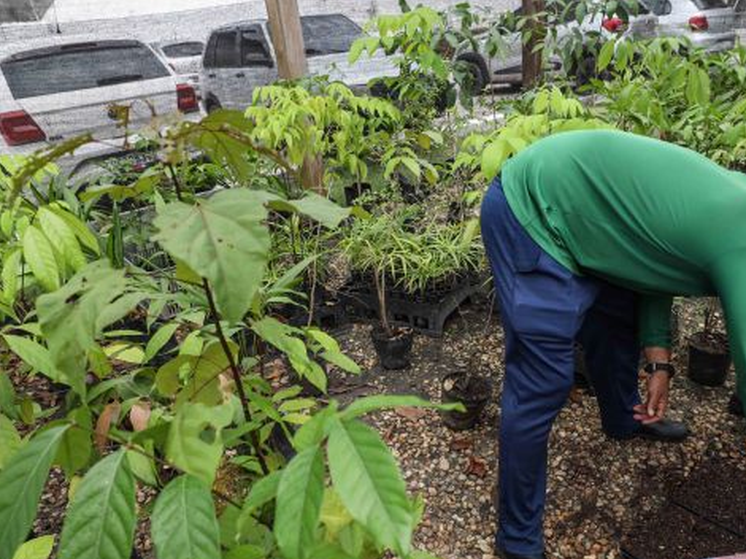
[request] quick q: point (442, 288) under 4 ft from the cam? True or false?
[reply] False
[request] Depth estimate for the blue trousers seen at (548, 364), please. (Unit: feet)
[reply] 5.1 ft
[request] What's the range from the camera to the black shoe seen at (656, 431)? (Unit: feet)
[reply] 6.9 ft
